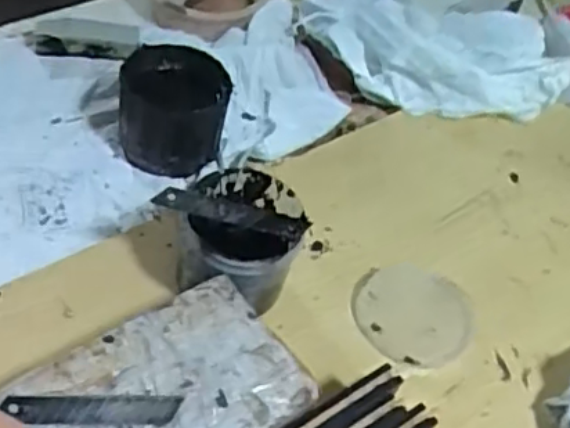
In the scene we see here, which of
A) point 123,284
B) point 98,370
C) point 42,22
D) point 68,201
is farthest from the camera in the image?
point 42,22

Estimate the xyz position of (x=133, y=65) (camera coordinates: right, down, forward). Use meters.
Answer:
(-0.121, -0.118, 0.614)

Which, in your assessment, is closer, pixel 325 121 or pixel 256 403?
pixel 256 403

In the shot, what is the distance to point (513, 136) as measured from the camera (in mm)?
739

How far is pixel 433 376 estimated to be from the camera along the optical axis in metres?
0.54

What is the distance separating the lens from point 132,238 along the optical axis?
57.4cm

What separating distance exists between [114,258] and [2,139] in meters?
0.15

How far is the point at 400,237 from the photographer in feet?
2.05

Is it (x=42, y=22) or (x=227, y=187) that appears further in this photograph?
(x=42, y=22)

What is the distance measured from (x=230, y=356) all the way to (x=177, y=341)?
32 millimetres

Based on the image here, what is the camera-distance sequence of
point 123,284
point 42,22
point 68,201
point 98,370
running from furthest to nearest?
point 42,22 > point 68,201 > point 123,284 > point 98,370

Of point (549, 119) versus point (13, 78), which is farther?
point (549, 119)

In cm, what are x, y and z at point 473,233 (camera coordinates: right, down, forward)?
(14.9, 1.6, 64.2)

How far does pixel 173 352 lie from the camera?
17.33 inches

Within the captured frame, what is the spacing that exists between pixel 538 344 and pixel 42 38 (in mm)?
488

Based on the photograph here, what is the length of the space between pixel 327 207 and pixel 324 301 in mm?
91

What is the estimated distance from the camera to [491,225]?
0.65 m

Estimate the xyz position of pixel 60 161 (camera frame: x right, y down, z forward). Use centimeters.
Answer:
(-18.1, -4.3, 61.2)

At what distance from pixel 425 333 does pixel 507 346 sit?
0.205 ft

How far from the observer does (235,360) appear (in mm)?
445

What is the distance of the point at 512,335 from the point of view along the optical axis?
0.58 meters

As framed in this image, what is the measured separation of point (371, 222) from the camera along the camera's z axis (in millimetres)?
630

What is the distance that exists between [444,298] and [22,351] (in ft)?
1.00
